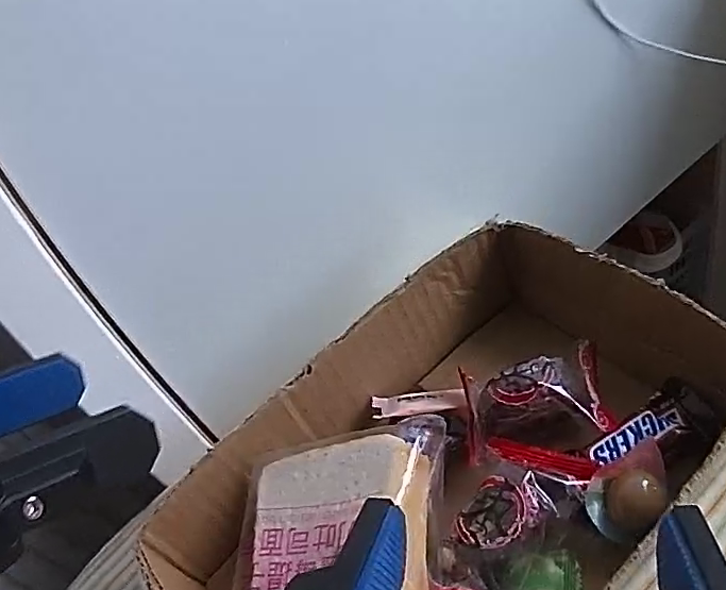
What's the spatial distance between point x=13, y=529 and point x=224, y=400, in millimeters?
246 mm.
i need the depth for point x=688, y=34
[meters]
0.473 m.
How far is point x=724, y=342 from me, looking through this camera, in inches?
9.4 in.
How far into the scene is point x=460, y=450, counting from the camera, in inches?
11.3 in.
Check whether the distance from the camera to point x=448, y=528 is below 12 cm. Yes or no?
No.
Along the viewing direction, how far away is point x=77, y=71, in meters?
0.241 m.
